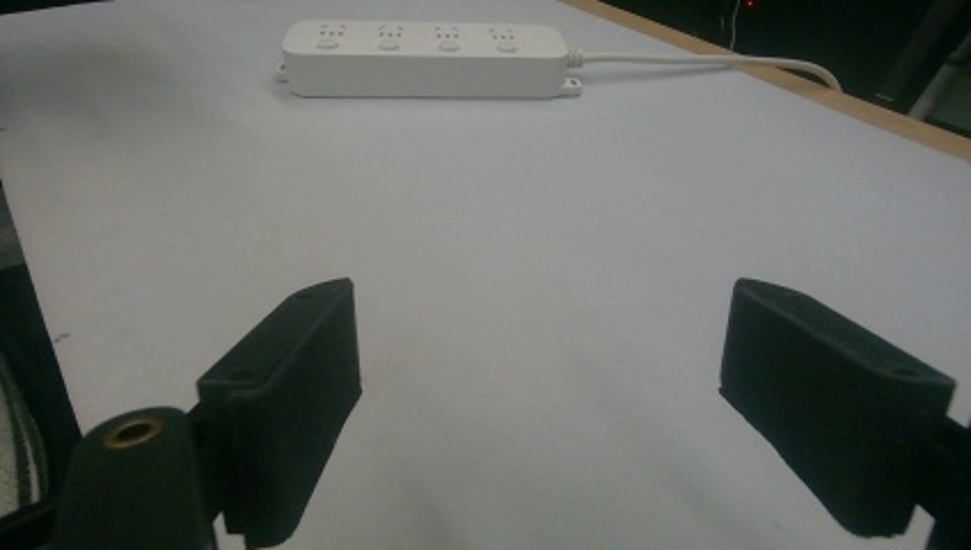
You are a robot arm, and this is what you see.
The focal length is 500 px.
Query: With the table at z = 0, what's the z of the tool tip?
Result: 8.3 cm.
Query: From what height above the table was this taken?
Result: 16.6 cm.
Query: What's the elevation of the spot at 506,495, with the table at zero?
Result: 0.0 cm.
